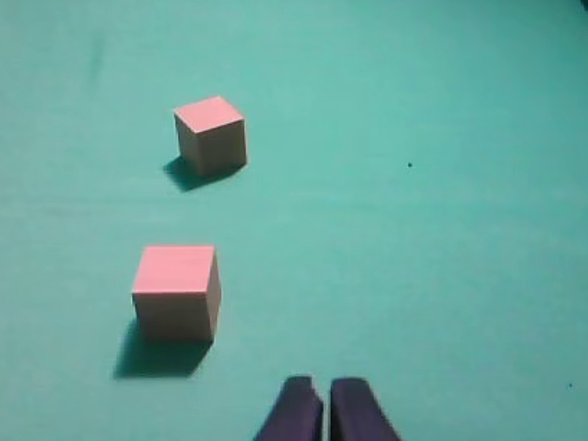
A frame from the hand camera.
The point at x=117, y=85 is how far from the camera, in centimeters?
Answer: Roughly 49.7 centimeters.
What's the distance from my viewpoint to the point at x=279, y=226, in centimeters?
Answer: I'd say 36.8 centimeters.
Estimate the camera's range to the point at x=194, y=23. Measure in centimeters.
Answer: Somewhere near 57.8 centimeters.
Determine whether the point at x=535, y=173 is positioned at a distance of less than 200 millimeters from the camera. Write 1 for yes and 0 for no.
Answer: 0
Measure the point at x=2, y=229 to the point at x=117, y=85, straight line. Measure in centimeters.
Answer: approx 15.8 centimeters
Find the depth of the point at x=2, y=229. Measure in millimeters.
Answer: 376 millimeters from the camera.
